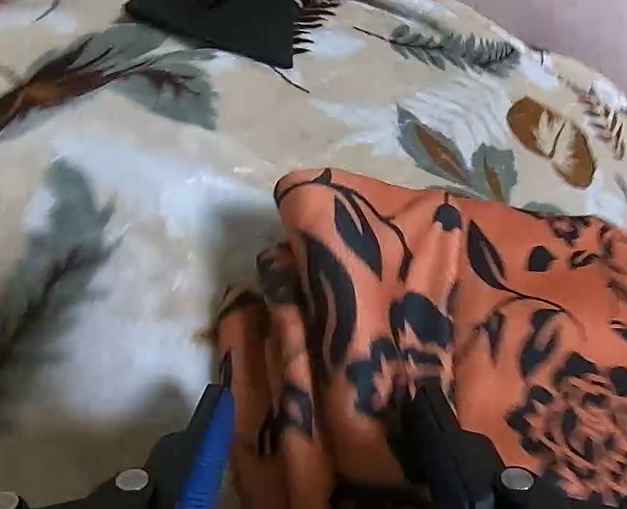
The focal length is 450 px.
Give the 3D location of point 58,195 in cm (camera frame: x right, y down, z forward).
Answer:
(-8.5, -2.1, 13.1)

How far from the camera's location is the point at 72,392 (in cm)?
11.7

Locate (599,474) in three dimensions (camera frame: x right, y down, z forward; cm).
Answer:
(9.8, 7.4, 11.5)

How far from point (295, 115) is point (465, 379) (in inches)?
6.96

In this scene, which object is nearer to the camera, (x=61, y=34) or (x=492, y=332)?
(x=492, y=332)

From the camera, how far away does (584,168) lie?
386 mm

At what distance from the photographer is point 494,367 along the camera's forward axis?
0.135 metres

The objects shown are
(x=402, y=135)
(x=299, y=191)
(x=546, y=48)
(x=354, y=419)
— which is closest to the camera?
(x=354, y=419)

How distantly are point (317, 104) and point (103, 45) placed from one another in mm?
135

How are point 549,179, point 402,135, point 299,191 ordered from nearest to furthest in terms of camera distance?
point 299,191 < point 402,135 < point 549,179

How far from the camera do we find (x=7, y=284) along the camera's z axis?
0.118m

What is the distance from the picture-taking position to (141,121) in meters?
0.171

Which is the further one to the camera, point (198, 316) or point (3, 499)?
point (198, 316)

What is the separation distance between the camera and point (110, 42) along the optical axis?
0.218 m

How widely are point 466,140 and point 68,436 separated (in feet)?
1.008

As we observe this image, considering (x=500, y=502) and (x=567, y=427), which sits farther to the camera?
(x=567, y=427)

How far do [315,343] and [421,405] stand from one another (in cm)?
3.6

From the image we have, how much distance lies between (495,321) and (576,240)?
8.8cm

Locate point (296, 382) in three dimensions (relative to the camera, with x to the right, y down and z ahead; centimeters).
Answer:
(-0.5, 3.6, 12.0)

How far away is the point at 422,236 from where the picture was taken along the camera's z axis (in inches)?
5.90

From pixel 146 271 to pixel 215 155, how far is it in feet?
0.227

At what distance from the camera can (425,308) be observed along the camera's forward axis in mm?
136

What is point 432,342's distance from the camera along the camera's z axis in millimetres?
131
